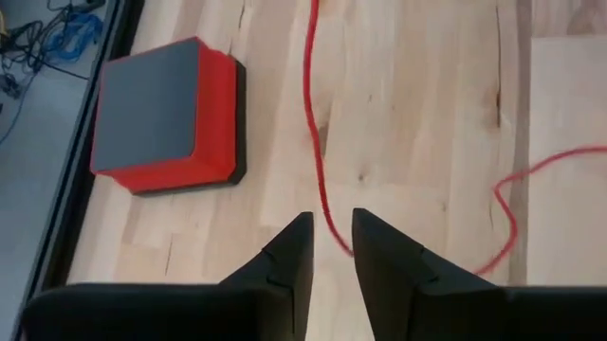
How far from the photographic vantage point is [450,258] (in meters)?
0.19

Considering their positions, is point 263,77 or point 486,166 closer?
point 486,166

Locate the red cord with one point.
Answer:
(312, 124)

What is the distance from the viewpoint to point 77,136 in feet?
0.96

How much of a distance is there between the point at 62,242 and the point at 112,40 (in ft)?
0.66

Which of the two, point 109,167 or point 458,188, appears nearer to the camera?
point 458,188

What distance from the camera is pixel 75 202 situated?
0.936ft

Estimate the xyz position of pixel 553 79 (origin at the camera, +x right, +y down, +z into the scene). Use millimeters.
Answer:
(158, -61, 194)

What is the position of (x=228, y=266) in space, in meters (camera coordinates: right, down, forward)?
(-0.059, 0.071, 0.234)

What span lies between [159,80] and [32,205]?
167.7cm

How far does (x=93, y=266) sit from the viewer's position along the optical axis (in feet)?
0.90

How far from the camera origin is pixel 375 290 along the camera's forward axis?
0.268ft

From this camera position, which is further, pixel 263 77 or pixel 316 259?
pixel 263 77

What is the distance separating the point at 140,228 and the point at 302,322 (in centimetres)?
23.4

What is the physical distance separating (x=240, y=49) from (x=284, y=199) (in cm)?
14.6

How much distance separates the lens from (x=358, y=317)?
199 mm

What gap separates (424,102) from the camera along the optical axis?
8.53 inches

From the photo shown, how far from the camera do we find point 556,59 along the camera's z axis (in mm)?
197
